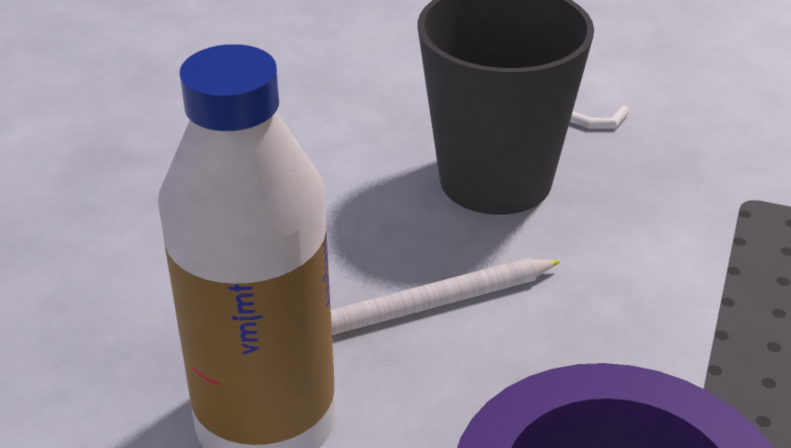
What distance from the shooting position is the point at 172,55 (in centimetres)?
68.0

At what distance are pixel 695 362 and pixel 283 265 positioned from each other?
195mm

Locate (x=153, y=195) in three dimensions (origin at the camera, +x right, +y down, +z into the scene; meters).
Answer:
(-0.118, -0.014, 0.580)

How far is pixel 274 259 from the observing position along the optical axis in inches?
15.19

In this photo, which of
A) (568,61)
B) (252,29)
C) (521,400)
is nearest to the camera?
(521,400)

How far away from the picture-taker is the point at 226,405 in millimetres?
428

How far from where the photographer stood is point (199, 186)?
1.234 ft

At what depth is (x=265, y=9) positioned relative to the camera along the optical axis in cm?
72.1

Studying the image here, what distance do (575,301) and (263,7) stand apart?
30.6 cm

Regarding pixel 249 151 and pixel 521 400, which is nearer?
pixel 249 151

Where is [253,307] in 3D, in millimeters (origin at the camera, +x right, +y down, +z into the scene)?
(-47, 28, 395)

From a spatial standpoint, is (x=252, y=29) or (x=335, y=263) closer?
(x=335, y=263)

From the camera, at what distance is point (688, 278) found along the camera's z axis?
531 mm

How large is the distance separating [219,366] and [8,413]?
4.35 inches

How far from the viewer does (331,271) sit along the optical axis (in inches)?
21.11

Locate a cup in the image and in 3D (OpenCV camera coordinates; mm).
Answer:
(502,108), at (46, -50, 518)

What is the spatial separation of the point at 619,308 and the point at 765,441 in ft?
0.42

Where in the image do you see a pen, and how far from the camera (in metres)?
[437,294], 0.511 metres

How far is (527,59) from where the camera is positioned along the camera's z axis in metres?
0.58
